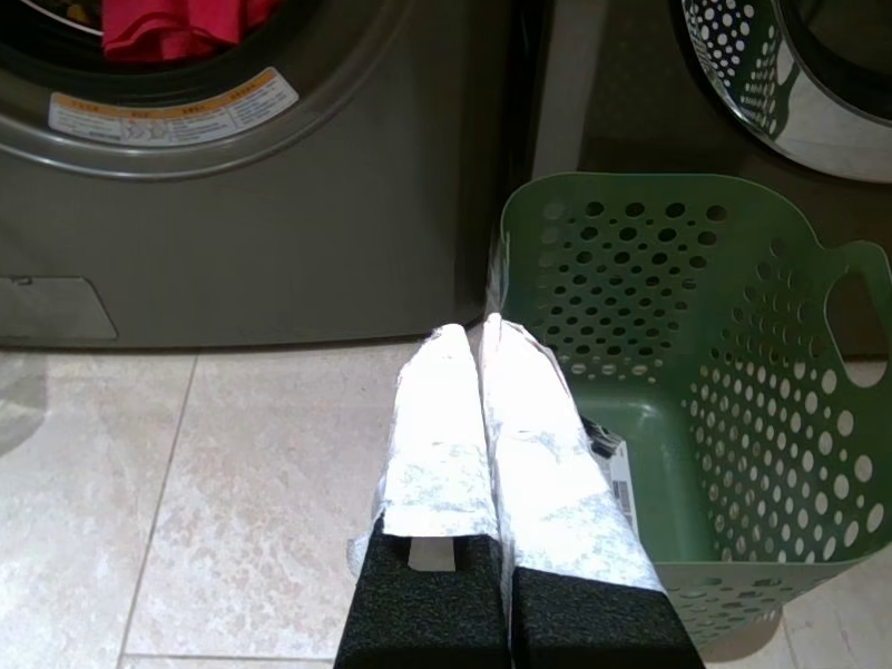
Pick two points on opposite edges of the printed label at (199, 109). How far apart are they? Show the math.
Actual size ≈ 24.7 cm
Opposite edges: (50, 127), (297, 98)
Apparent size = √((297 − 50)² + (127 − 98)²) = 249 px
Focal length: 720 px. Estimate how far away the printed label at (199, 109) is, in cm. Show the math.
Depth = focal length × actual size ÷ apparent size = 720 × 24.7 ÷ 249 = 71.4 cm
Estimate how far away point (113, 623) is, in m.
0.737
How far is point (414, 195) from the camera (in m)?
0.760
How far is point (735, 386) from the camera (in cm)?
73.3
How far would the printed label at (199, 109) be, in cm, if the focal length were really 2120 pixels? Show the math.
Depth = focal length × actual size ÷ apparent size = 2120 × 24.7 ÷ 249 = 210.3 cm
